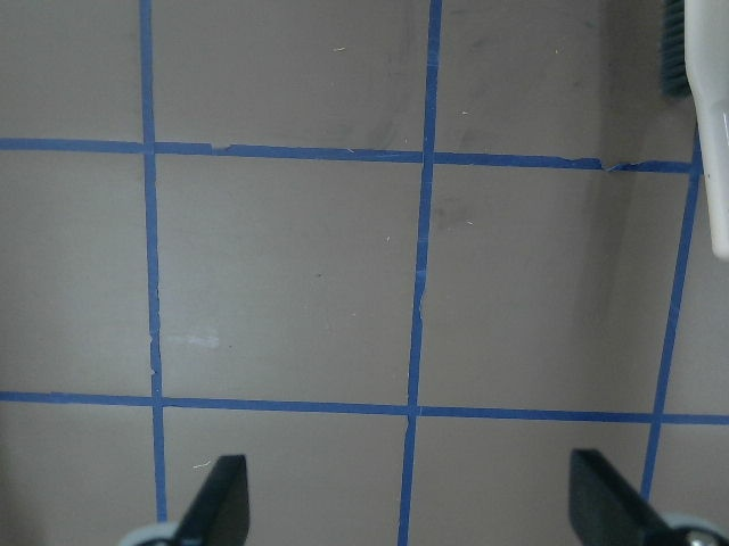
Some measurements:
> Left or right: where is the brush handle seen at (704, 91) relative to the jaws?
Right for the brush handle seen at (704, 91).
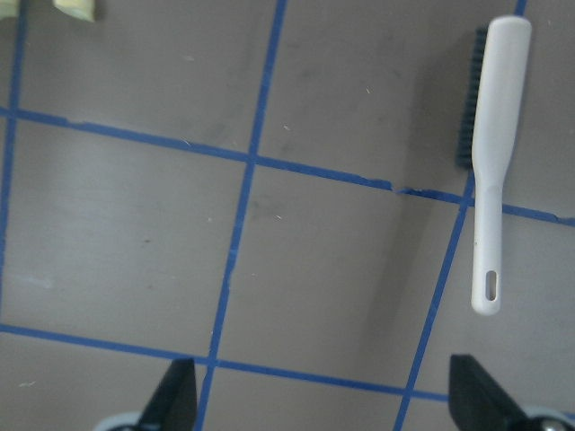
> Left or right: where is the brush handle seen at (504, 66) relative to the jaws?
Right for the brush handle seen at (504, 66).
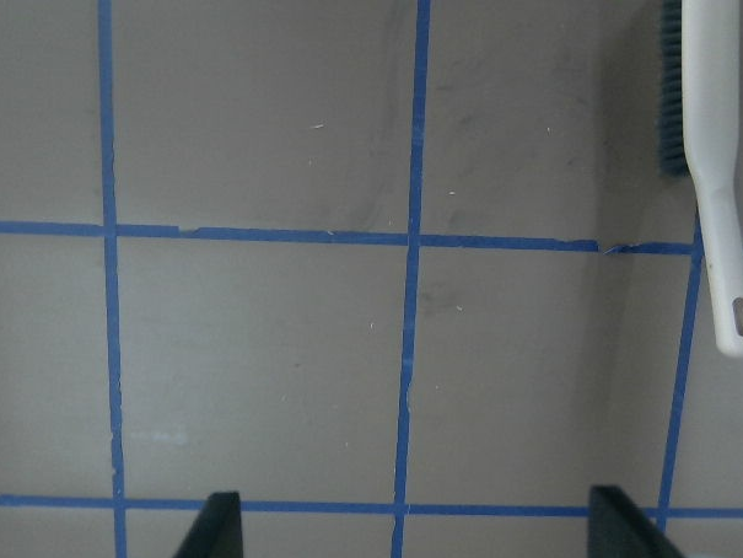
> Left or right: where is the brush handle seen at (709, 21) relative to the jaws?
Right for the brush handle seen at (709, 21).
